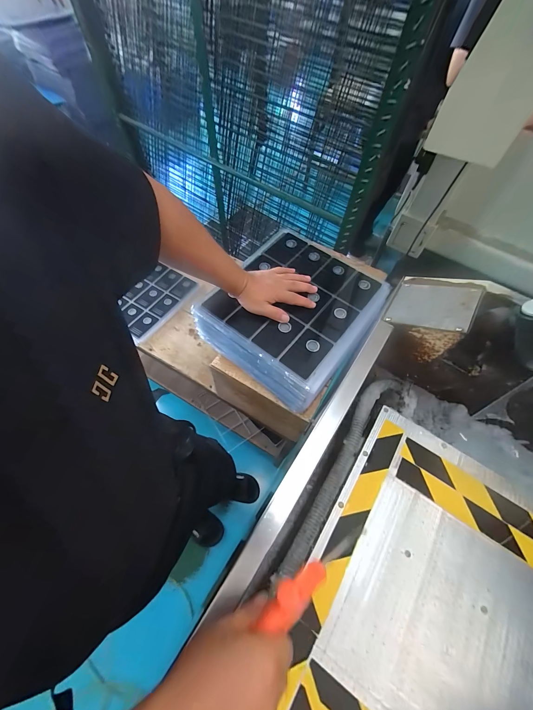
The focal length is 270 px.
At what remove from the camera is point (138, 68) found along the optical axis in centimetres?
90.0

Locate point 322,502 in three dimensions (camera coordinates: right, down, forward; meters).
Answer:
(0.097, 0.255, 0.463)

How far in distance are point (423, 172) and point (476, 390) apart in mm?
670

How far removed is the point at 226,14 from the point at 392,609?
1.263 meters

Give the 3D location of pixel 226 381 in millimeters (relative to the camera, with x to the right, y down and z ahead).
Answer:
(-94, 61, 625)

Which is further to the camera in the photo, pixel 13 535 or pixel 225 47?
pixel 225 47

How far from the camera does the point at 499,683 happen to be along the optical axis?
0.355 meters

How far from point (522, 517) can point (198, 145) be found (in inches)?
51.11

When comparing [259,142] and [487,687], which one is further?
[259,142]

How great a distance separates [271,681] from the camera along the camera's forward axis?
0.695ft

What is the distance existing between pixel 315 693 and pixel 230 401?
0.530 m

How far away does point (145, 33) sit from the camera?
0.829 m

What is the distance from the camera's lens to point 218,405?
1.097 metres

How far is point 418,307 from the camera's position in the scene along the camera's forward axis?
0.474m

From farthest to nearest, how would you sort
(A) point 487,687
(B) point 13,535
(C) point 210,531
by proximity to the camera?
(C) point 210,531 → (A) point 487,687 → (B) point 13,535

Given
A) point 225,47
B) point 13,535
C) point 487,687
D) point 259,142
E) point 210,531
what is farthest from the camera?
point 210,531

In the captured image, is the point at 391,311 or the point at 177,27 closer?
the point at 391,311

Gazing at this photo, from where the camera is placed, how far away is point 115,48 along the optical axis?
0.895 m

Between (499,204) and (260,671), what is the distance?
1.260 m

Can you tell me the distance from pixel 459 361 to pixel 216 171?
97.0cm

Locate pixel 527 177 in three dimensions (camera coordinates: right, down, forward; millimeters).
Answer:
(779, -530, 799)

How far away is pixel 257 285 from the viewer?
19.59 inches

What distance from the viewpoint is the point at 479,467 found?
0.483m
